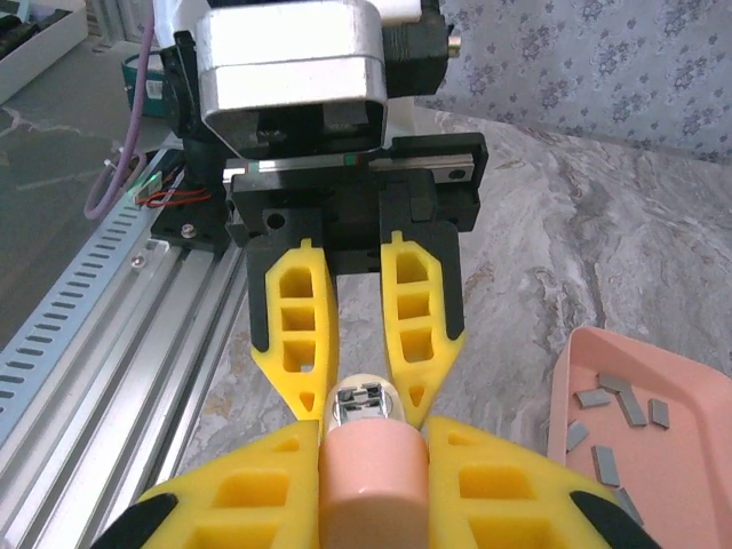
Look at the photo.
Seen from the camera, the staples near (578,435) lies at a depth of 32.7 centimetres.
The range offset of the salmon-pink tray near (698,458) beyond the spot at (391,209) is 18.1 centimetres.
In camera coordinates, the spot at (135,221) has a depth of 42.0 centimetres.
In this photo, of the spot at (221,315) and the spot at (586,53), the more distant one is the spot at (586,53).
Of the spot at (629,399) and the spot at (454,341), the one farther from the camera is the spot at (629,399).
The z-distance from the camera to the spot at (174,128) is 38.9 centimetres.
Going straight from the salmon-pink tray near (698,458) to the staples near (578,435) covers 9.5 centimetres.
